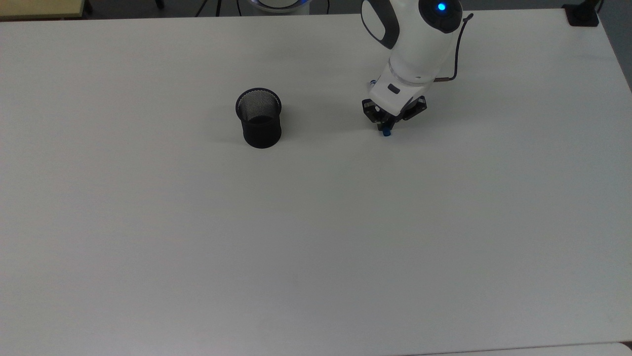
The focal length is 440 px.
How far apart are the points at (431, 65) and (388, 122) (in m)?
0.277
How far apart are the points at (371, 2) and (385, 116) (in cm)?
25.7
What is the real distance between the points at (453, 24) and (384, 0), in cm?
11.7
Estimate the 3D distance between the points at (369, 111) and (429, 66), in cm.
20.4
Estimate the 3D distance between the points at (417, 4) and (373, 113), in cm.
27.9
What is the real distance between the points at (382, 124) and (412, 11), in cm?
32.1
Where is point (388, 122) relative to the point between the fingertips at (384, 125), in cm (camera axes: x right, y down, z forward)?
0.8, -0.6, -0.9
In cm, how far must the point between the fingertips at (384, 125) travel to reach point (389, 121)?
1.5
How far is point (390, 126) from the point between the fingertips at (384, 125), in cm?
1.9
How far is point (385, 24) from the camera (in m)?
0.689
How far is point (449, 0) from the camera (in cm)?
64.3
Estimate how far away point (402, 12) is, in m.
0.668
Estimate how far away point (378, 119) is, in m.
0.926
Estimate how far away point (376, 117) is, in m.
0.908
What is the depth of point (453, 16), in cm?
63.9
